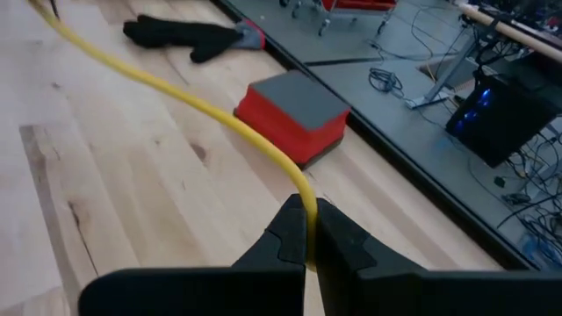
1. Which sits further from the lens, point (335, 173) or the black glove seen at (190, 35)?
The black glove seen at (190, 35).
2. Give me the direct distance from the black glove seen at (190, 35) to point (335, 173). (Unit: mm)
Around 315 mm.
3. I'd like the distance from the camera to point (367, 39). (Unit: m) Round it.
Around 3.22 m.
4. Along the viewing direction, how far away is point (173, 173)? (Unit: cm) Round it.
Around 27 cm.
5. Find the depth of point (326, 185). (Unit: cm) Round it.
Around 32 cm.
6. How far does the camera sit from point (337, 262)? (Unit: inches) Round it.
Around 3 in.
